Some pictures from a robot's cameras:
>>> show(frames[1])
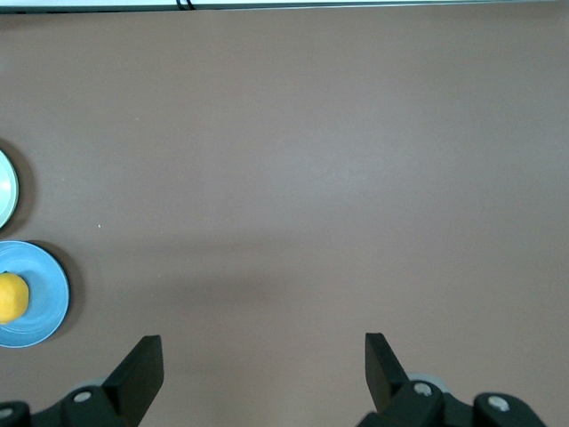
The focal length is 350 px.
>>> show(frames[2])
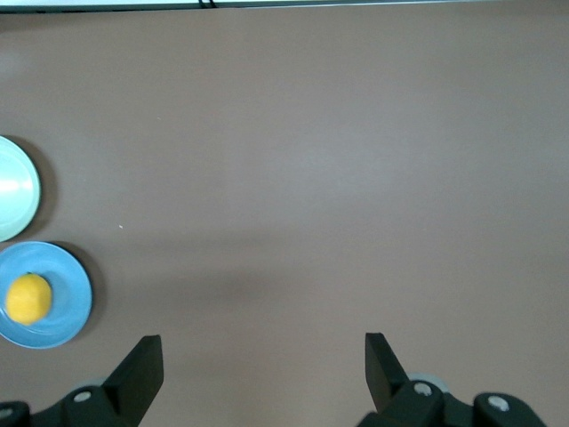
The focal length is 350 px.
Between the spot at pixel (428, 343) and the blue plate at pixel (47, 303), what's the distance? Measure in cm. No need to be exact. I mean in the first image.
~72 centimetres

